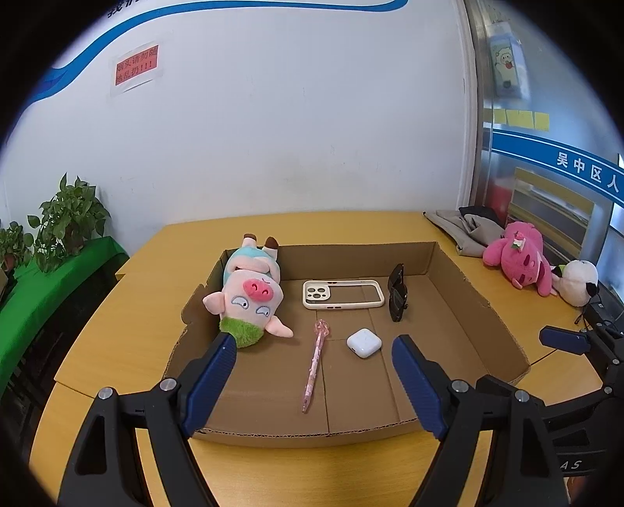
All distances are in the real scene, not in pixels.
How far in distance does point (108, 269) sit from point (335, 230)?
107.6 cm

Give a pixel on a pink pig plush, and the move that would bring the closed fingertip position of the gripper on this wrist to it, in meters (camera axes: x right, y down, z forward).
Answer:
(250,300), offset (-0.087, 0.011, 0.198)

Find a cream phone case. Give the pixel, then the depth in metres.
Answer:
(343, 295), 0.461 metres

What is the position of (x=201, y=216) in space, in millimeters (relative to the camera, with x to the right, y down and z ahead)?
(-454, -215, 899)

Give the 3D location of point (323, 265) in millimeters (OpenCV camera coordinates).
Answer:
(24, -8, 494)

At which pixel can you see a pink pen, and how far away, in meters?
(316,363), 0.318 meters

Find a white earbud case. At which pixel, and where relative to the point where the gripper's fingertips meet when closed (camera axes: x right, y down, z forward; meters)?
(364,342), offset (0.078, 0.075, 0.208)

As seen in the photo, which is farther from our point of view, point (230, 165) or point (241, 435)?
point (230, 165)

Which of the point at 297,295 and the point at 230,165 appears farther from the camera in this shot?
the point at 230,165

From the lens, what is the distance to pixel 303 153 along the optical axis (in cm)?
81.5

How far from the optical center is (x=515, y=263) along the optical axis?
1.486 feet

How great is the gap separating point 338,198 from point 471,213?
1.822 feet

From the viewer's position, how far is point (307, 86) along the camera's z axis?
0.679 metres

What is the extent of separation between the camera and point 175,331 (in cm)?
38.0

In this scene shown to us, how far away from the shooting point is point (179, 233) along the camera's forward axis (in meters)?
0.789

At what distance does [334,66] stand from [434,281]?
805mm

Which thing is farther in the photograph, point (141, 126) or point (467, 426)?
point (141, 126)

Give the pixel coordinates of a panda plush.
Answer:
[577, 283]

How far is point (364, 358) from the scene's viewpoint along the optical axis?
0.335 meters

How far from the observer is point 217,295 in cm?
32.0

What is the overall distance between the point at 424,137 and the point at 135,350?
114.2cm

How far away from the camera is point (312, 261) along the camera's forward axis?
0.488 metres

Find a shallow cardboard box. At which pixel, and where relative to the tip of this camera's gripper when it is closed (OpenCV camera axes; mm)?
(495,324), offset (282, 50, 149)
